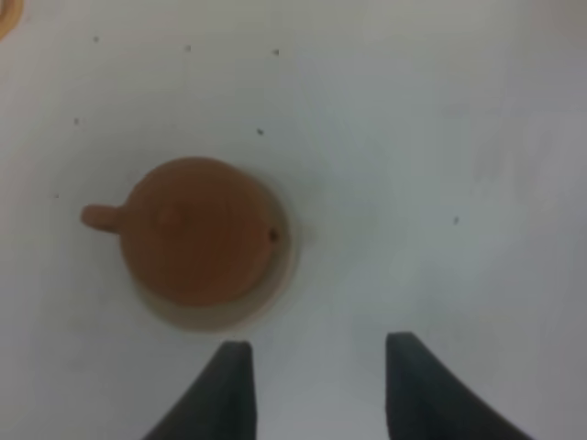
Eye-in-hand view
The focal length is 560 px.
Prompt: Figure out whether the teapot at (197, 228) lies left or right of the hand. Reply in plain English.
Response: Left!

Prompt: Suppose you drive the end effector forward by 10 centimetres. Would you still come up short of the teapot at (197, 228)? Return a boolean.
Response: true

